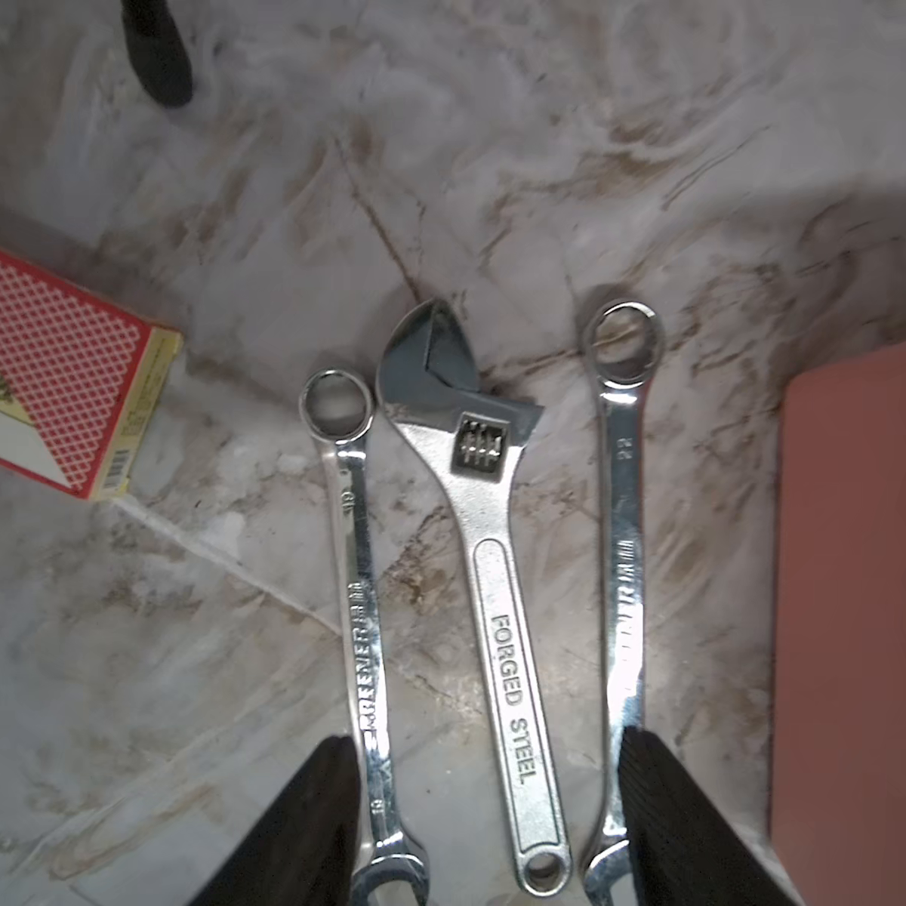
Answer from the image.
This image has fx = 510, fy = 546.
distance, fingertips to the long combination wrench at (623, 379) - 14.8 cm
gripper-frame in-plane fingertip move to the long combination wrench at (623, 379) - right: 5.3 cm; up: 2.6 cm
